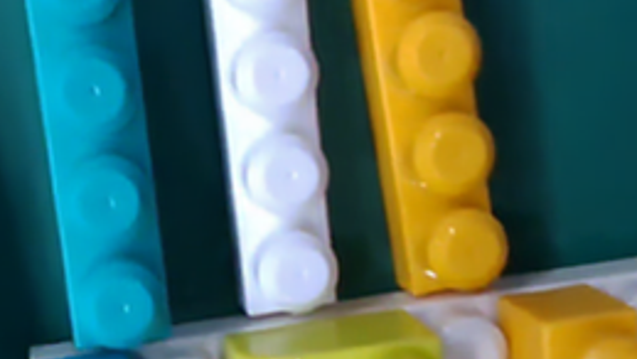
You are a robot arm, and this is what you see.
| less depth (the spot at (102, 121) vs the spot at (163, 102)) | the spot at (102, 121) |
| less depth (the spot at (210, 274) vs the spot at (84, 274)) | the spot at (84, 274) |
| the spot at (134, 97) distance to camera | 321 mm |
| viewer distance to the spot at (288, 232) | 358 mm |
| Euclidean distance the spot at (544, 333) to the spot at (102, 121) | 150 mm |
| sensor-to-spot at (544, 333) distance | 350 mm |
